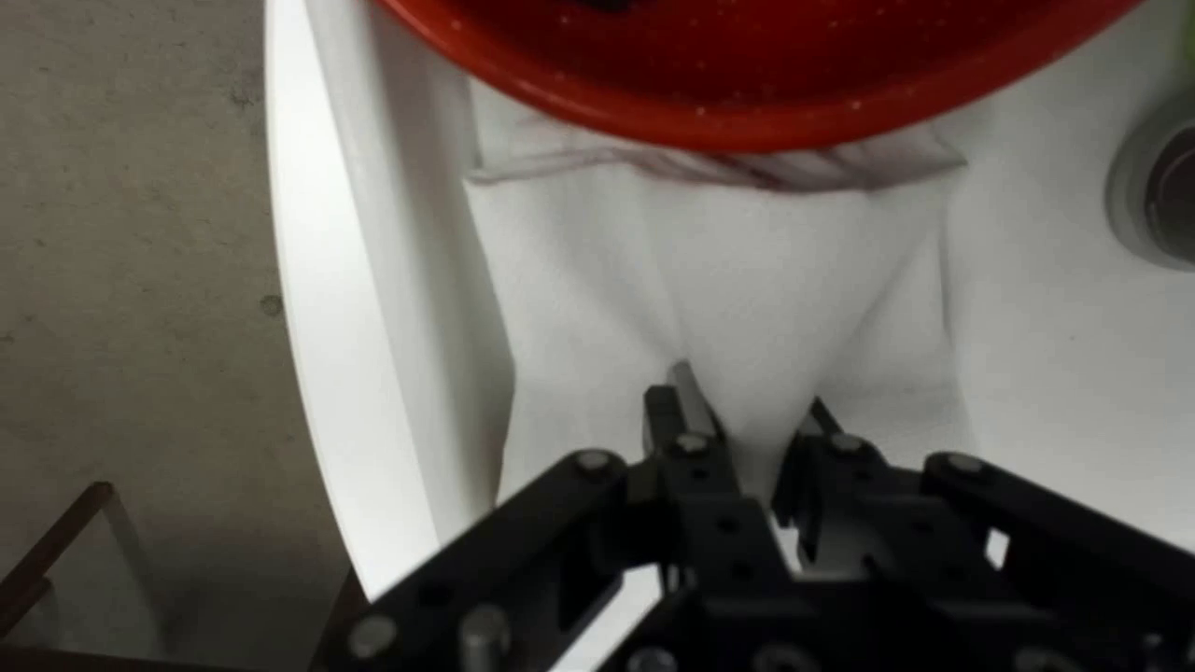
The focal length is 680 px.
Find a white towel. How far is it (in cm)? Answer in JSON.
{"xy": [744, 264], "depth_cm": 14.0}
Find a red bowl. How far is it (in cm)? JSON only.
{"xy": [711, 76], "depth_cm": 12.9}
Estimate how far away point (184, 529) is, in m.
1.280
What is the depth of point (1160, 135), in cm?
14.6
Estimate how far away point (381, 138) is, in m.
0.157
